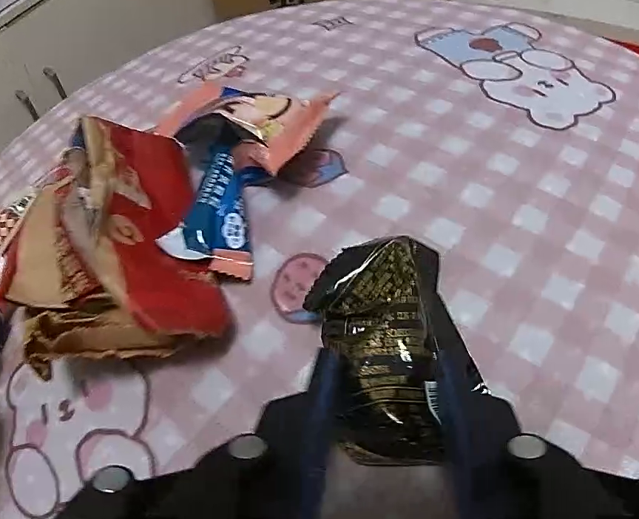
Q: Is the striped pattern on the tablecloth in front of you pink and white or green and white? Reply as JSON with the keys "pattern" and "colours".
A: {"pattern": "checked with cartoon characters, not striped", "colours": "pink and white"}
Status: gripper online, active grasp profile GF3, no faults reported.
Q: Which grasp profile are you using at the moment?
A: Grasp profile GF3.
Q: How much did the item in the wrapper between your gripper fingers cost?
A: I can't tell its price from the photo.
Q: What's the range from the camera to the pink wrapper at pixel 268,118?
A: Around 188 mm
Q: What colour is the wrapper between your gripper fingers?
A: The wrapper is black with gold printing.
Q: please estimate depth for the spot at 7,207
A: Around 225 mm
